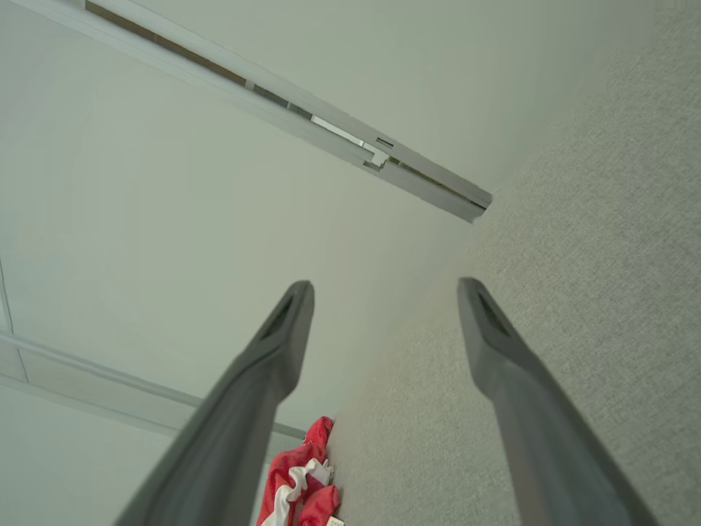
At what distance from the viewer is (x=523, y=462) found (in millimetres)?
65

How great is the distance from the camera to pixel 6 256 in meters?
0.98

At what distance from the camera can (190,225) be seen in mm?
848

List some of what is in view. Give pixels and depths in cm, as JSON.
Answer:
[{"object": "garment", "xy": [299, 475], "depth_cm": 50.9}]

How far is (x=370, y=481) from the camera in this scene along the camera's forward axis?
0.41 m

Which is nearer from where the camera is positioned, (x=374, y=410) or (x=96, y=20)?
(x=374, y=410)

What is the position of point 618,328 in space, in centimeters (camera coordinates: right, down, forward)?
(15.3, 3.7, 19.4)

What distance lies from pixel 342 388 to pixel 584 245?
97.6cm

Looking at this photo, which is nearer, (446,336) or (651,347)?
(651,347)

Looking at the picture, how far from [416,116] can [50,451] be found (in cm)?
132.1

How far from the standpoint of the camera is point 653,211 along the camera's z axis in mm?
201

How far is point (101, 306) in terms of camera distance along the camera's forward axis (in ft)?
3.40

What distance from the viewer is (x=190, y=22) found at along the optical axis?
0.62 meters

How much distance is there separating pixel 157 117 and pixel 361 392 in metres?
0.64

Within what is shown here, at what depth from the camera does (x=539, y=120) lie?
0.62 metres

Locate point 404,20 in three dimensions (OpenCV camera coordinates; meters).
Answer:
(0.088, -0.393, 0.572)

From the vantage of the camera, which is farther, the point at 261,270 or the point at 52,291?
the point at 52,291

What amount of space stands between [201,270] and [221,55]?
0.50m
